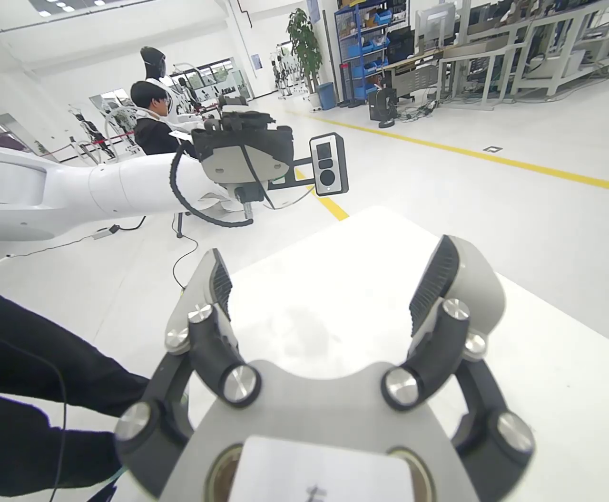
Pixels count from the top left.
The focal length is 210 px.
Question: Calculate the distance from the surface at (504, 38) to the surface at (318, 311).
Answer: roughly 3.98 m

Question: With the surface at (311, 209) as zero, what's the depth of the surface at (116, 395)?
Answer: Close to -1.24 m.

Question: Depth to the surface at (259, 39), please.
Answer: That's 5.47 m.

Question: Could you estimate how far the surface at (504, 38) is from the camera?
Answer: Around 2.56 m.

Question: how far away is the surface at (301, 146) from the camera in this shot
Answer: Looks like 3.47 m.

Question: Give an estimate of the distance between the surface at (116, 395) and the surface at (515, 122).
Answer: Roughly 3.93 m.

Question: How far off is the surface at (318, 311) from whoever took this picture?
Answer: Approximately 0.44 m.

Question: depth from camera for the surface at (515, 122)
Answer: 2.44 m from the camera.

